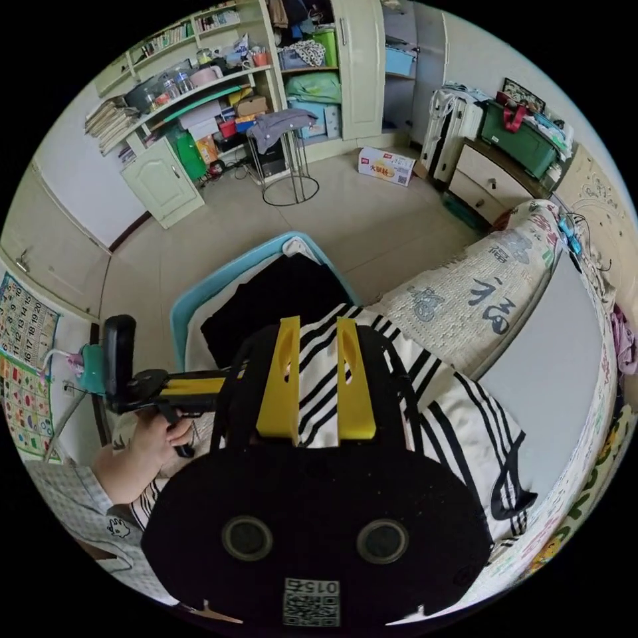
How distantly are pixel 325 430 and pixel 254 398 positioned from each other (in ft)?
0.744

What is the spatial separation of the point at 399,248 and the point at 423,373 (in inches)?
40.59

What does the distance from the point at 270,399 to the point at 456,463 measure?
0.352 m

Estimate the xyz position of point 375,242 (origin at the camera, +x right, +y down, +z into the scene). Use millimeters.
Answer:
(382, -513, 1097)

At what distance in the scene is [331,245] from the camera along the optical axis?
3.662ft

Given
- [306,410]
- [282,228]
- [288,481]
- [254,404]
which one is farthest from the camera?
[282,228]

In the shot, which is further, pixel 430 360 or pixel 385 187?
pixel 385 187

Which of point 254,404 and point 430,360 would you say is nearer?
point 254,404

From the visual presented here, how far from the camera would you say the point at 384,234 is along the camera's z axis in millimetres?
1115

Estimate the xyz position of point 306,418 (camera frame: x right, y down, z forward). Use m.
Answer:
(-0.015, 0.143, 0.263)

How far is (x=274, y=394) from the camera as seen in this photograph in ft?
0.235

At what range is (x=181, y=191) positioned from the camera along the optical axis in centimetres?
125.1

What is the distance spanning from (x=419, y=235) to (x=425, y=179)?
0.845m

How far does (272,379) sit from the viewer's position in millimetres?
78

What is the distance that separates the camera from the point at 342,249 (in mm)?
1100

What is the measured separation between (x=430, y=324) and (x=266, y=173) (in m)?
1.864

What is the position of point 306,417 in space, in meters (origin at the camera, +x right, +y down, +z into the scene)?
(-0.015, 0.142, 0.263)

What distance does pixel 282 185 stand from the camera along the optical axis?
1.410 metres

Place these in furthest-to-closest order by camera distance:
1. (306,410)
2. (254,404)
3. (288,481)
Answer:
(306,410) > (254,404) > (288,481)

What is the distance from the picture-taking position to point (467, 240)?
1054mm

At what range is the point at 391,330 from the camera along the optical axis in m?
0.314

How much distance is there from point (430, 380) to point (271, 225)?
4.459 ft
